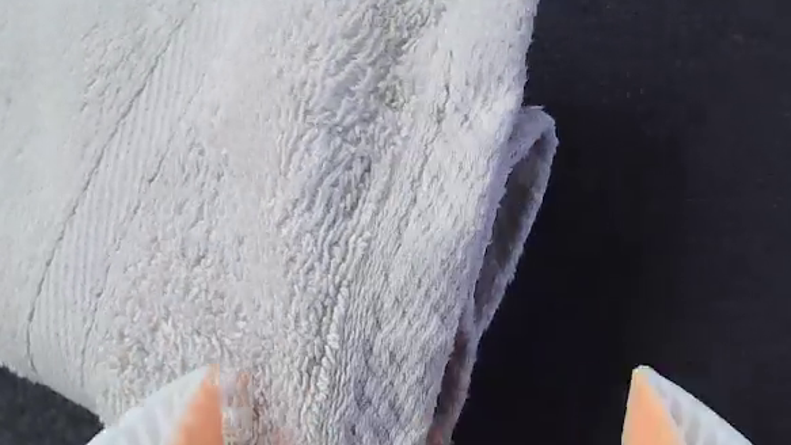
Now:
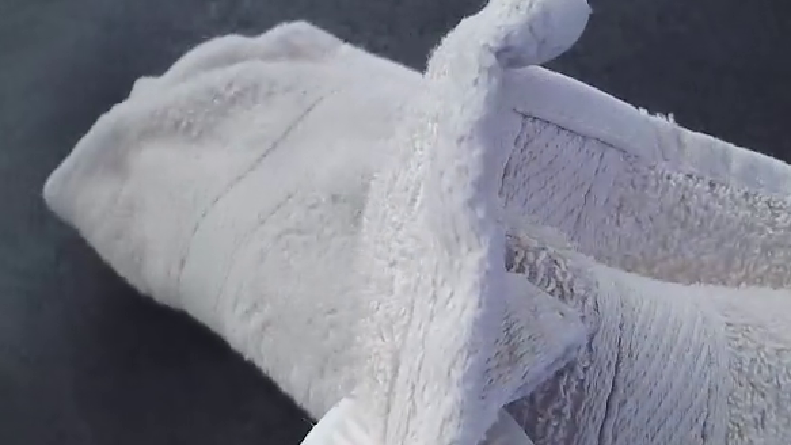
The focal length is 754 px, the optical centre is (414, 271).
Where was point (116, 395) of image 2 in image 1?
out of view
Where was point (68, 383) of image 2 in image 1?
out of view
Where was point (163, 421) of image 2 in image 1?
out of view
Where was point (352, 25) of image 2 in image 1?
out of view
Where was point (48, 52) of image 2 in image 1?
out of view
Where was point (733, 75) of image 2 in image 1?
out of view
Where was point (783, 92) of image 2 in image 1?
out of view
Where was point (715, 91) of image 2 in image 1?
out of view
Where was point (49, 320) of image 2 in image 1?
out of view
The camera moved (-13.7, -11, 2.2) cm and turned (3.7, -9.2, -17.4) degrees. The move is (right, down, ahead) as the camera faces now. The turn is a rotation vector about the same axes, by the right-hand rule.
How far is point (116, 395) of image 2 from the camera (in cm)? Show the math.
Same point in image 1: out of view, so can't triangulate
Depth ≈ 25.1 cm
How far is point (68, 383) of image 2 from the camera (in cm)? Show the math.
Same point in image 1: out of view, so can't triangulate
Depth ≈ 26.2 cm
